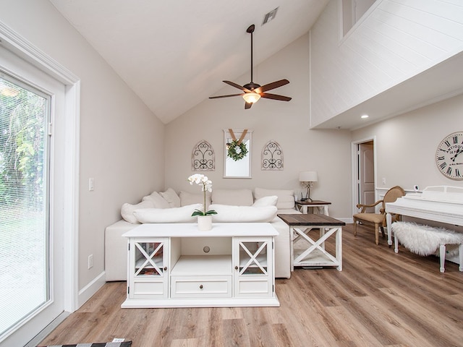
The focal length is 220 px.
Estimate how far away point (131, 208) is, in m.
2.537
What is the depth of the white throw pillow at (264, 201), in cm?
282.6
